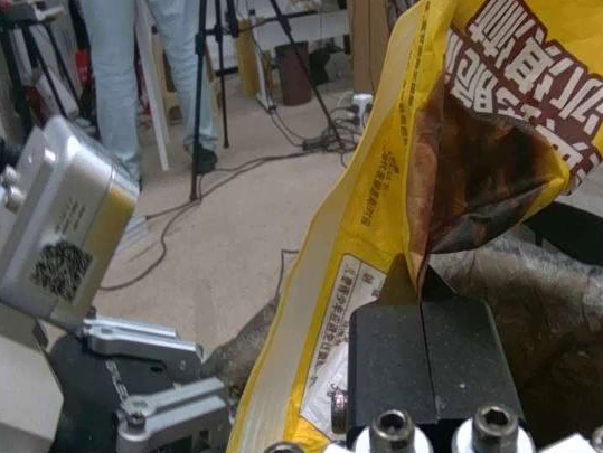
1. How do the wrapper located at 497,66 and the spot at 196,270 compare, which is closer to the camera?
the wrapper located at 497,66
2. The spot at 217,190 vs the spot at 297,392, which is nearer the lens?
the spot at 297,392
3. please estimate depth for the spot at 147,248
In centimetres, please. Spell it out.
one hundred seventy-three centimetres
4. From where this photo was taken, how far away is the spot at 302,27? In centimetres, please. Spell it out.
two hundred ninety-five centimetres
5. Which of the spot at 367,223 or the spot at 215,201 is the shorter distance from the camera?
the spot at 367,223
6. What distance separates the wrapper located at 497,66 from the spot at 302,27? In centimetres, please. Spell it out.
two hundred ninety-one centimetres
